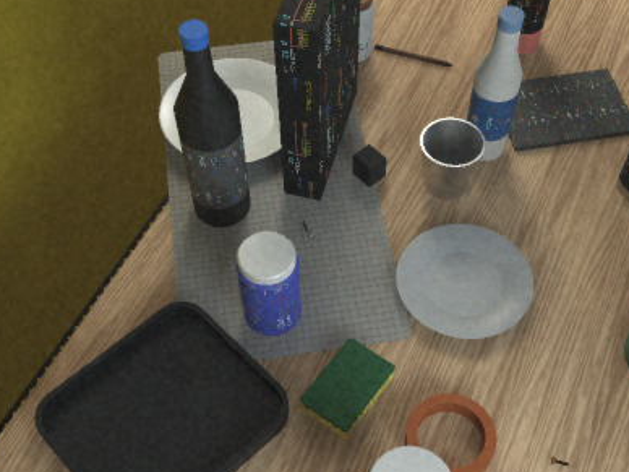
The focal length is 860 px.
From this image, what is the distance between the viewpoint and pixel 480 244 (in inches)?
43.83

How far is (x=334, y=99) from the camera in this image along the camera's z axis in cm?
111.7

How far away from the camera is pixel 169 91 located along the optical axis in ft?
4.140

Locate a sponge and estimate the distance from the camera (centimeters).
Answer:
(347, 388), 98.2 centimeters

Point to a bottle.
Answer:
(498, 83)

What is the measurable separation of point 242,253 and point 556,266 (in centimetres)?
41.6

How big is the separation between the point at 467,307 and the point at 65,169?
833 millimetres

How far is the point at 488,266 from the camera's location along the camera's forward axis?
110.0 centimetres

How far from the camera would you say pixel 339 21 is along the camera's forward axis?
1.041m

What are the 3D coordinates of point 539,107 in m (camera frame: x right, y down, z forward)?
(0.325, -0.185, 1.254)

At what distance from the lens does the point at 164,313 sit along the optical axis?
1.047m

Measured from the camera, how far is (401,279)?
1.079 m

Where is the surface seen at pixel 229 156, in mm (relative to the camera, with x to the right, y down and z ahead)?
(-102, -95, 1045)

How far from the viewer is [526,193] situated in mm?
1174

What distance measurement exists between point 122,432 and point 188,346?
129 mm
